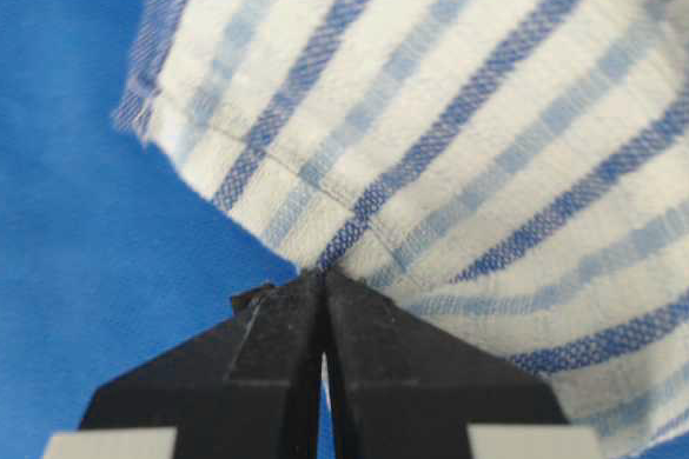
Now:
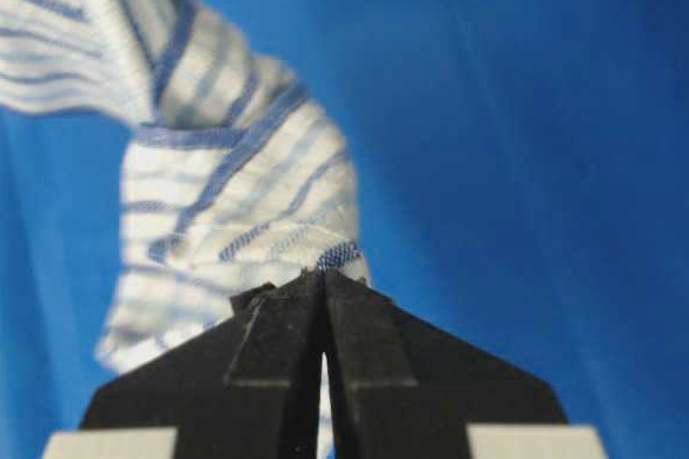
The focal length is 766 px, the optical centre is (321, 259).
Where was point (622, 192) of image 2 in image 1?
out of view
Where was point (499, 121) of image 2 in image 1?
out of view
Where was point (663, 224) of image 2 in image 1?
out of view
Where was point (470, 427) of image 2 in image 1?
on the gripper
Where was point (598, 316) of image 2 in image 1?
out of view
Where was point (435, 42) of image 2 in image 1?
out of view
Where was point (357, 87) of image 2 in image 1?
out of view
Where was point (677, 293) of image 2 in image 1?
out of view
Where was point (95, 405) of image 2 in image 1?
on the gripper
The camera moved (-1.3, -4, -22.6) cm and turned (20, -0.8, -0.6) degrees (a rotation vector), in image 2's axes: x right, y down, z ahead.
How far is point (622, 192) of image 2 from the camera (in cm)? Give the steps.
In image 1: out of view, so can't triangulate
Depth ≈ 42.1 cm
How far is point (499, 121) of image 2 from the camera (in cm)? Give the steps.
In image 1: out of view, so can't triangulate
Depth ≈ 43.6 cm
